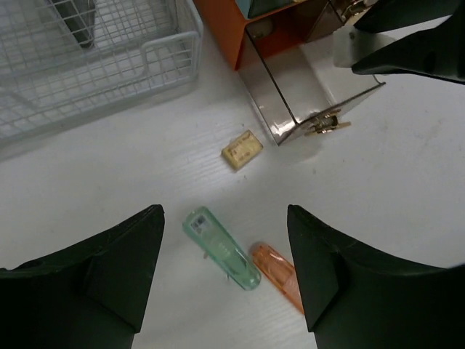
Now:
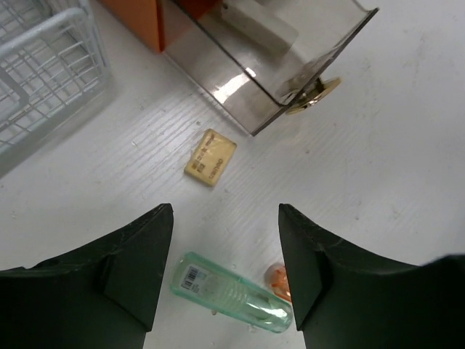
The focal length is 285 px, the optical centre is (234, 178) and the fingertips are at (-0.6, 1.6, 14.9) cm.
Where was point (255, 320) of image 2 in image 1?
[231, 272]
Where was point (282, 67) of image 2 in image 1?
[315, 105]
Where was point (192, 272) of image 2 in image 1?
[201, 219]
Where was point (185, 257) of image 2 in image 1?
[199, 208]
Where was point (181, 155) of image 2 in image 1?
[223, 141]
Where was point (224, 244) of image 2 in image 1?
[230, 213]
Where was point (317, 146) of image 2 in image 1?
[323, 171]
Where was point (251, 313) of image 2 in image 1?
[230, 265]
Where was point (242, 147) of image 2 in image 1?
[267, 151]
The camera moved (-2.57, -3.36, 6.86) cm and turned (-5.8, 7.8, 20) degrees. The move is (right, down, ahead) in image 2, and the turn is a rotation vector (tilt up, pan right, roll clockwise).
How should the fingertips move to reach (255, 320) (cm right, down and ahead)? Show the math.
Match in image 1: (231, 272)
Lens distortion: small
With the camera's turn undone = (231, 272) rotated by (5.8, -7.8, -20) degrees = (220, 244)
Parallax in y = 244 - 320 = -76 px
Pixels from centre = 244 - 178 = 66 px
Depth = (focal length * move down - pixels from centre * move ahead) / parallax = (285 * (-3.36) - 66 * 6.86) / (-76) = (-957.6 - 452.76) / (-76) = -1410.36 / (-76) = 18.6 cm
Right of the camera = (x - centre x) * depth / focal length = (255 - 234) * 18.6 / 285 = 1.4 cm
Down from the camera = (y - centre y) * depth / focal length = (320 - 178) * 18.6 / 285 = 9.3 cm
From the fingertips = (right, down, depth) - fingertips = (1.4, 9.3, 18.6) - (-0.6, 1.6, 14.9) = (2.0, 7.7, 3.7) cm
If I closed now, would that point be between the fingertips? no
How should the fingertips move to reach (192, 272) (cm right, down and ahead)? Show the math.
Match in image 1: (201, 219)
Lens distortion: small
With the camera's turn undone = (201, 219) rotated by (5.8, -7.8, -20) degrees = (174, 207)
Parallax in y = 207 - 272 = -65 px
Pixels from centre = 207 - 178 = 29 px
Depth = (focal length * move down - pixels from centre * move ahead) / parallax = (285 * (-3.36) - 29 * 6.86) / (-65) = (-957.6 - 198.94) / (-65) = -1156.54 / (-65) = 17.8 cm
Right of the camera = (x - centre x) * depth / focal length = (192 - 234) * 17.8 / 285 = -2.6 cm
Down from the camera = (y - centre y) * depth / focal length = (272 - 178) * 17.8 / 285 = 5.9 cm
From the fingertips = (right, down, depth) - fingertips = (-2.6, 5.9, 17.8) - (-0.6, 1.6, 14.9) = (-2.0, 4.3, 2.9) cm
If I closed now, would that point be between the fingertips? no
